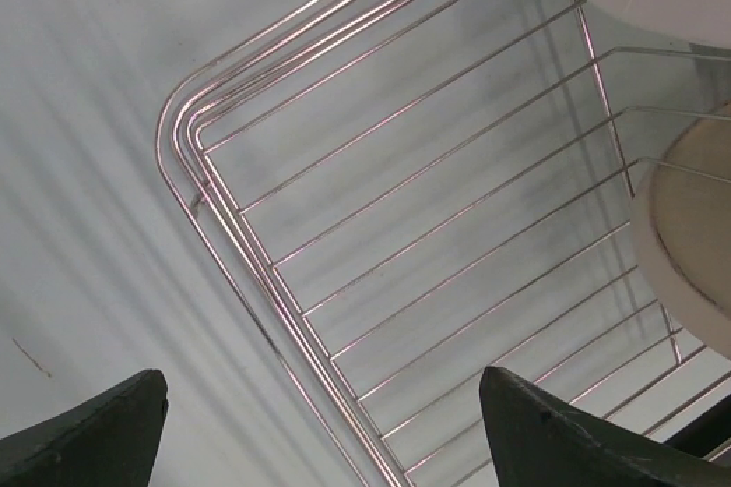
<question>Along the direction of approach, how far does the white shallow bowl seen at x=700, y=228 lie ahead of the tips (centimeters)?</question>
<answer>11.9 centimeters</answer>
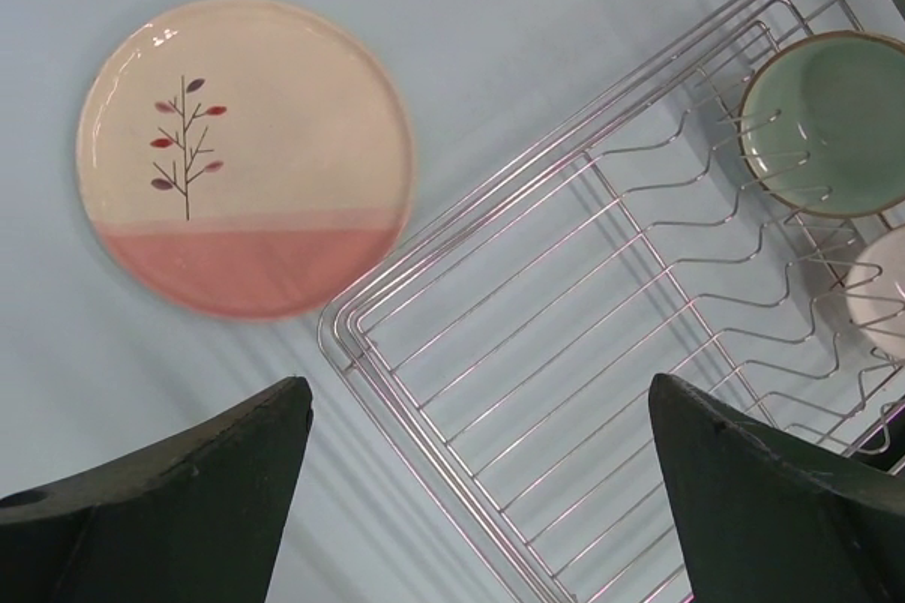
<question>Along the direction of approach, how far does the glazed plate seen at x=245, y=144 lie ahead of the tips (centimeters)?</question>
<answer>25.1 centimeters</answer>
